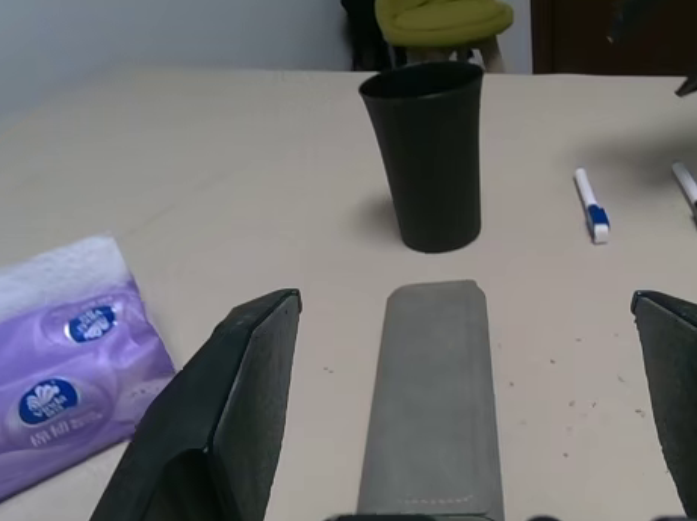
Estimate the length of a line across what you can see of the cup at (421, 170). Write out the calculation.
Actual span ≈ 13.1 cm
Edges: (421, 64), (421, 251)
Apparent span = 251 - 64 = 187 px
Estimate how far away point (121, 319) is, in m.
0.297
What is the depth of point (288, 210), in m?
0.518
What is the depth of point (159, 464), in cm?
7.6
